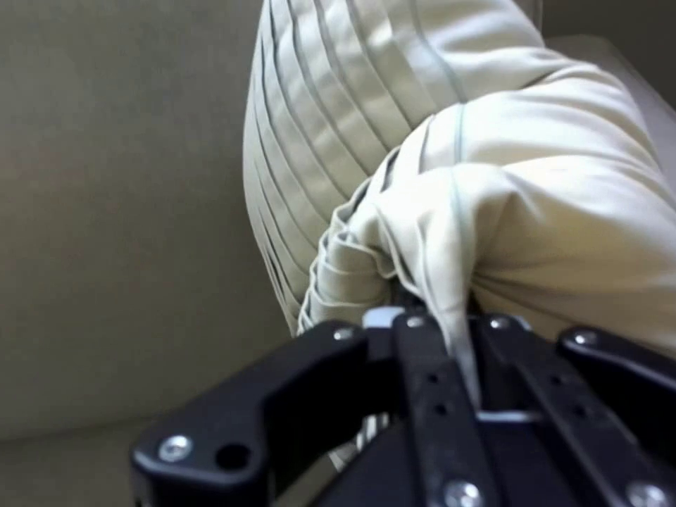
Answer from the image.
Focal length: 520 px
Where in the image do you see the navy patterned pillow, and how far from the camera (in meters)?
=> No navy patterned pillow in view, so I can't say.
How far is point (475, 474) from me, looking through this camera in meters? A rough figure will do. Tell me briefly.
=> Roughly 0.07 m from the viewpoint.
Locate the pillow with one point.
=> (546, 219)
Tell me the distance between point (392, 332) and point (57, 206). Give it in meters. A rough figure will do. Answer in a sentence.
=> I'd say 0.24 m.
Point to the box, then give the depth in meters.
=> This photo doesn't show any box.
